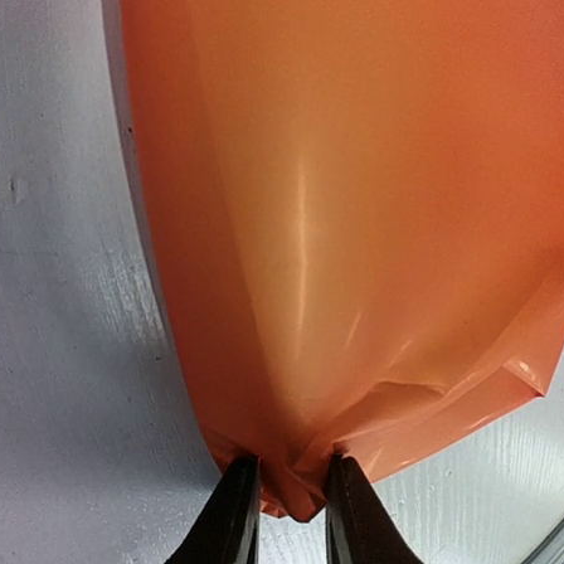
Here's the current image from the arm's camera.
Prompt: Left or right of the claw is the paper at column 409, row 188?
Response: right

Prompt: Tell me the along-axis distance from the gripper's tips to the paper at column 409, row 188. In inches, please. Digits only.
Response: 1.5

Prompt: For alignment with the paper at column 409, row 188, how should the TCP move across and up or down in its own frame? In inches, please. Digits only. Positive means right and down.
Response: 1.1, -2.3

